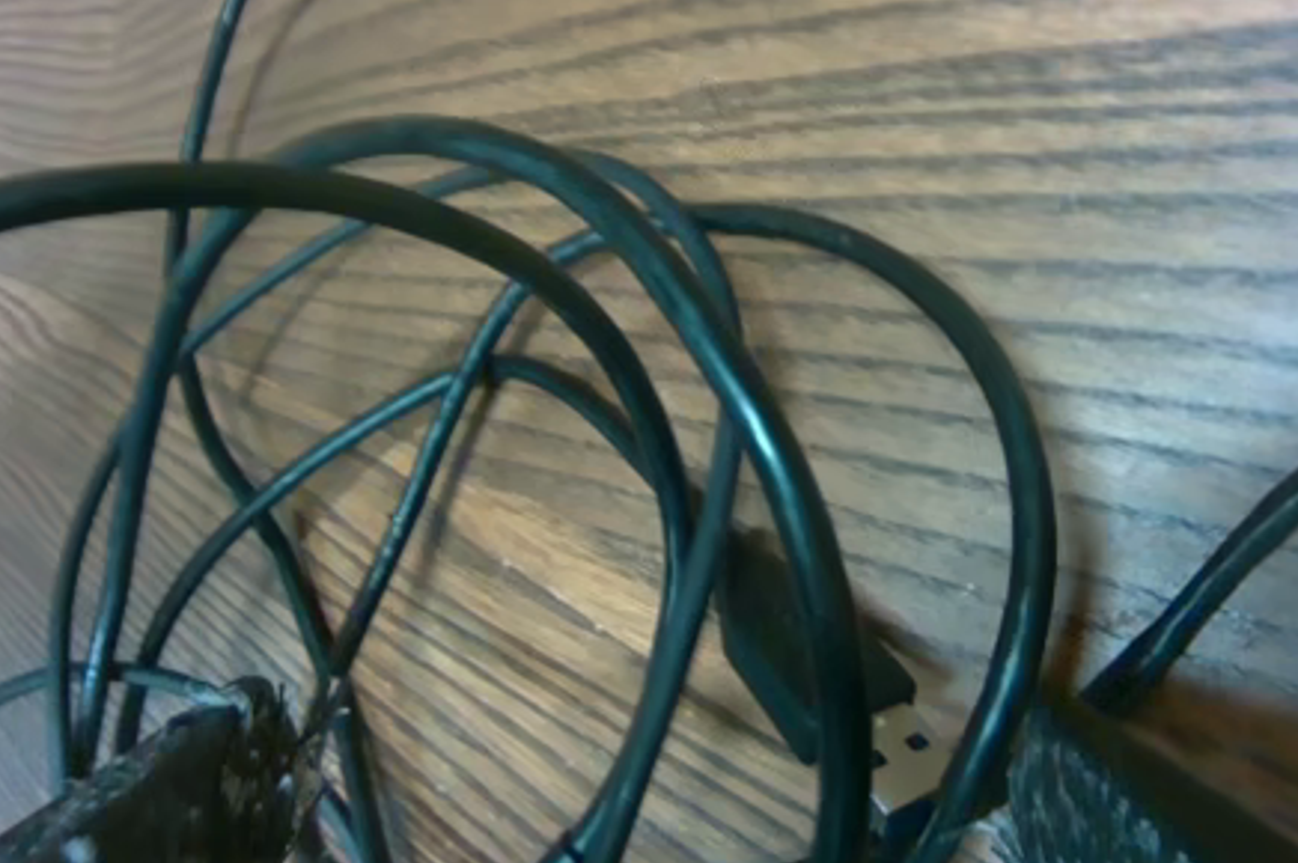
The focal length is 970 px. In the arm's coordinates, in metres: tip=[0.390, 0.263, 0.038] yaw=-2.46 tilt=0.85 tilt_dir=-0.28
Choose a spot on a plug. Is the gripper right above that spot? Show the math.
Plug: at (769, 641)
Going straight down, the gripper lands at: (814, 707)
Error right in the image ≈ -0.008 m
Error up in the image ≈ 0.008 m
Image right, in the arm's axes = (cos(yaw), sin(yaw)) = (cos(-2.46), sin(-2.46)) = (-0.777, -0.630)
Image up, in the arm's axes = (-sin(yaw), cos(yaw)) = (0.630, -0.777)
Move = error right × image right + error up × image up = -0.008 × (-0.777, -0.630) + 0.008 × (0.630, -0.777) = (0.011, -0.001) m
New position = tip + move = (0.390, 0.263) + (0.011, -0.001) = (0.401, 0.262) m
Length of the move = √(0.011² + (-0.001)²) = 0.011 m
Lined up (within 0.02 m)? 0.011 < 0.02, so yes
